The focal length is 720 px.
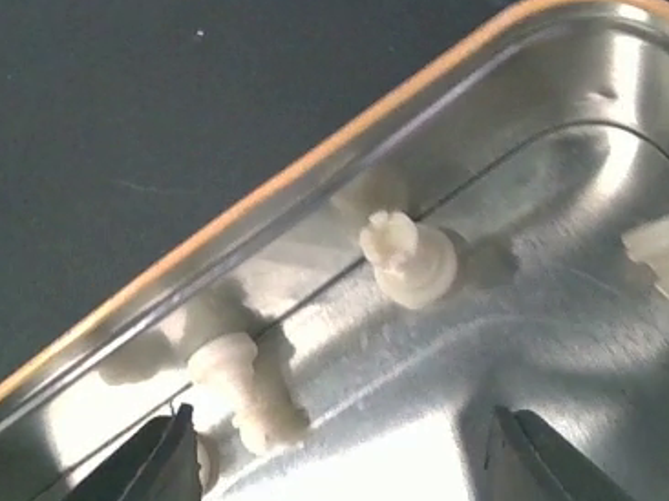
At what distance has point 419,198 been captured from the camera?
15.0 centimetres

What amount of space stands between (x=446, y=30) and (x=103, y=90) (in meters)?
0.102

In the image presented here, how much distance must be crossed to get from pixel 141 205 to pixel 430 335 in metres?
0.086

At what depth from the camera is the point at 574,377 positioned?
14.4 cm

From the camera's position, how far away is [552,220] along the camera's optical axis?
0.495 feet

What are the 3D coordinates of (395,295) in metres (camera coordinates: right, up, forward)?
(0.013, -0.009, 0.155)

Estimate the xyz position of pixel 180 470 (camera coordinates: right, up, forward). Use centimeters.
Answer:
(-1.8, -2.6, 8.6)

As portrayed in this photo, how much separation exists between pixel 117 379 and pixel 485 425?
0.075 m

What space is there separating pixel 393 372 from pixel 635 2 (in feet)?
0.288

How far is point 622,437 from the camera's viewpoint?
0.454ft

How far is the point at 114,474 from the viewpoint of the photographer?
0.242 feet

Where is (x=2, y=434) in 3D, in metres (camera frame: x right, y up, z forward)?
(-0.065, -0.036, 0.142)

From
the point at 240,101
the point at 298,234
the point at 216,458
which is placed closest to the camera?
the point at 298,234

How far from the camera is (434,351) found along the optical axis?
0.154 m

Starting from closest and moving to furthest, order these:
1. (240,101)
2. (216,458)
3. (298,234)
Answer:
(298,234) → (216,458) → (240,101)

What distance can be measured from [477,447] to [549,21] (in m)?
0.084

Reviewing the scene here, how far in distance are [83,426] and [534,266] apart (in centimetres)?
10.3

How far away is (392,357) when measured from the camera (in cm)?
15.7

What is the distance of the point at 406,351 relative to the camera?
15.6 cm

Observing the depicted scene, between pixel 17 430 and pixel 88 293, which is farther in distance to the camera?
pixel 88 293

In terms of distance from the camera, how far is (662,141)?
0.466ft

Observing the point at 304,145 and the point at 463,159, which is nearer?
the point at 463,159

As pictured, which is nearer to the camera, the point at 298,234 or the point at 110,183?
the point at 298,234
